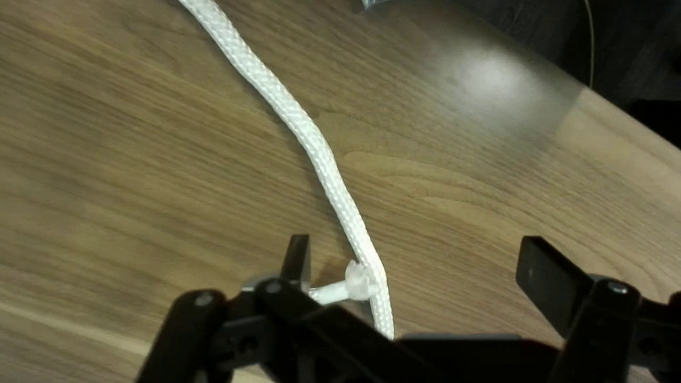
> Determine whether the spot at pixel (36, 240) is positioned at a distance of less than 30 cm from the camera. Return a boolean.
true
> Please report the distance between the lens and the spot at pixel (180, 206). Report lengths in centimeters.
23.7 cm
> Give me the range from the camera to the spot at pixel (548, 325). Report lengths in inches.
12.0 in
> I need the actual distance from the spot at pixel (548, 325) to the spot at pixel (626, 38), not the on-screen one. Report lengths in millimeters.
1027 mm
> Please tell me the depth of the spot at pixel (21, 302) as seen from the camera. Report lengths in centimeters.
23.8 cm
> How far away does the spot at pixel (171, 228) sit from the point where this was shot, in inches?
9.4 in
